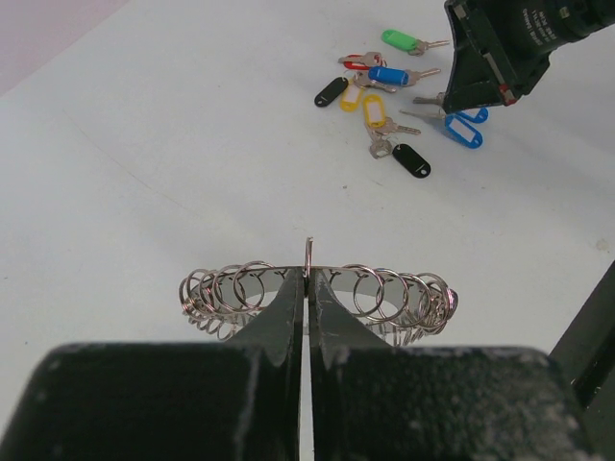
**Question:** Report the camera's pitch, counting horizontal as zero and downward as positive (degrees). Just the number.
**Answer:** 67

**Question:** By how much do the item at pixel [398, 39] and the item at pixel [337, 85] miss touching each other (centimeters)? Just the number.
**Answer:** 8.0

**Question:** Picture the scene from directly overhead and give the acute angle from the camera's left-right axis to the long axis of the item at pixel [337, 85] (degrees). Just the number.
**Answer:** 46

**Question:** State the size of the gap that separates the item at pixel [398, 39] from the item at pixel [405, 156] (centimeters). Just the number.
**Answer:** 14.0

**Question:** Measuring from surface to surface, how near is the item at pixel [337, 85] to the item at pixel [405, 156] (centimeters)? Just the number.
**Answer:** 9.7

